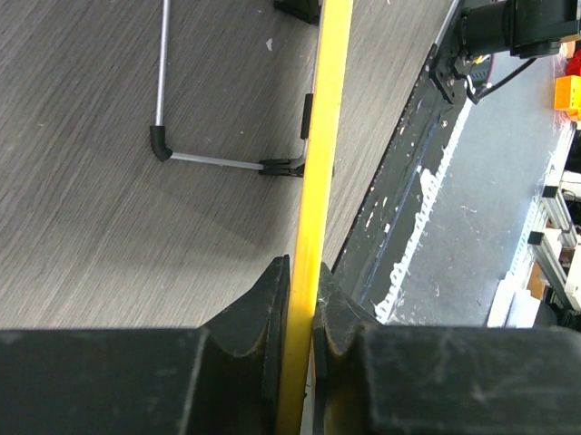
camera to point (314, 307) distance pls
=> 9.6 centimetres.
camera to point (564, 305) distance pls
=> 99.7 centimetres.
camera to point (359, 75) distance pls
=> 42.4 centimetres.
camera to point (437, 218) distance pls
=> 55.9 centimetres.
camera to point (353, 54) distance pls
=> 41.5 centimetres.
